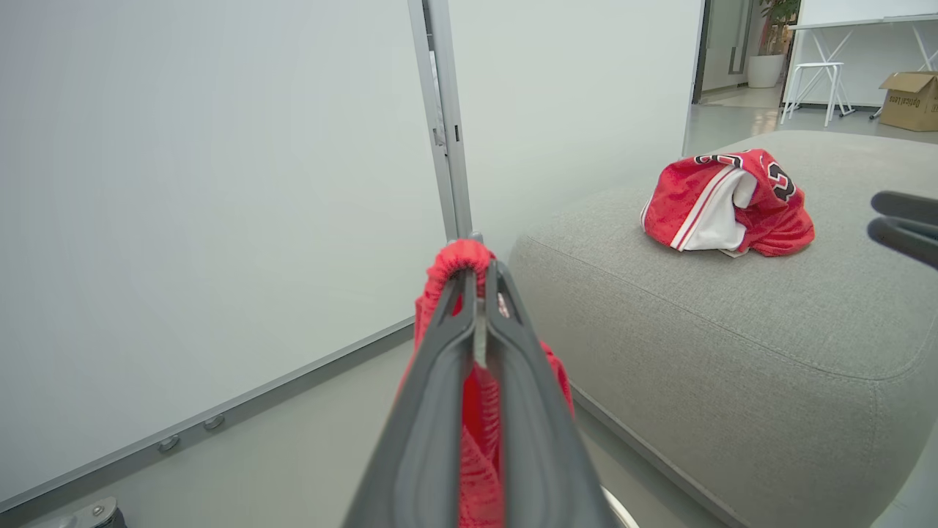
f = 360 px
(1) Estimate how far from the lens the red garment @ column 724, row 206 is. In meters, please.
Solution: 0.427 m
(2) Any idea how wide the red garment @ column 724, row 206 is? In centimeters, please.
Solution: 11.5 cm
